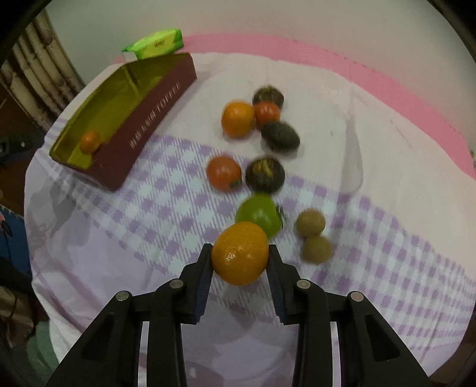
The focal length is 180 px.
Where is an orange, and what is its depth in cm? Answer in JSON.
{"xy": [240, 250], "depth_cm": 9.9}
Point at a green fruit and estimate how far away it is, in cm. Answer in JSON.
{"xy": [258, 210], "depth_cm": 12.9}
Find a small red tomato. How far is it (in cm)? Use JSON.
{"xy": [223, 171], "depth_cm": 14.7}
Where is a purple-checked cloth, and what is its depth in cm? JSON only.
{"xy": [96, 243], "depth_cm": 15.5}
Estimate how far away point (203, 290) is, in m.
0.083
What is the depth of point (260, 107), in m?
0.177
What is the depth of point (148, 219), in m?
0.163
